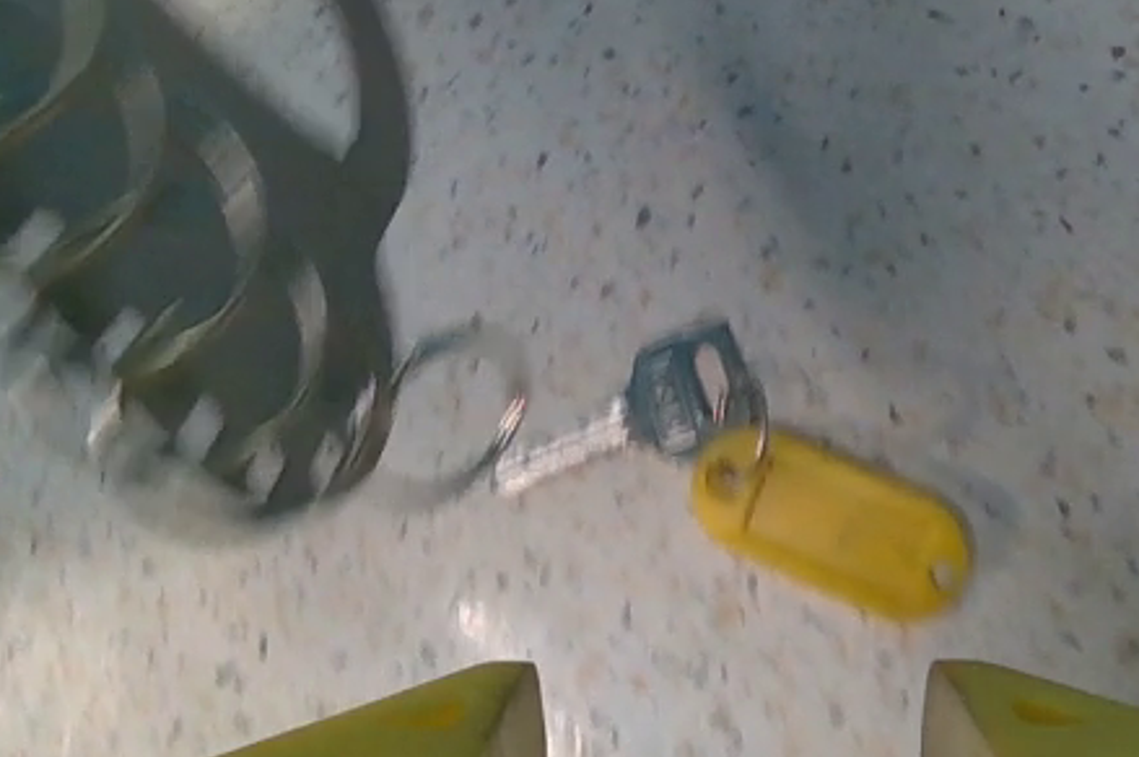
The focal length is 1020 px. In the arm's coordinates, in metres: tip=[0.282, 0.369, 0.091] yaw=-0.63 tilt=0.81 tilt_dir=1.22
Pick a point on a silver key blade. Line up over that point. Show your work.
Silver key blade: at (533, 462)
Where the gripper would land: (870, 691)
Offset right in the picture ≈ -0.061 m
Offset up in the picture ≈ 0.042 m
Picture right, in the arm's axes = (cos(yaw), sin(yaw)) = (cos(-0.63), sin(-0.63)) = (0.808, -0.589)
Picture up, in the arm's axes = (-sin(yaw), cos(yaw)) = (0.589, 0.808)
Move = offset right × picture right + offset up × picture up = -0.061 × (0.808, -0.589) + 0.042 × (0.589, 0.808) = (-0.025, 0.070) m
Target = tip + move = (0.282, 0.369) + (-0.025, 0.070) = (0.257, 0.439) m
Length of the move = √((-0.025)² + 0.070²) = 0.074 m
Lined up to begin with (within 0.02 m)? 0.074 ≥ 0.02, so no
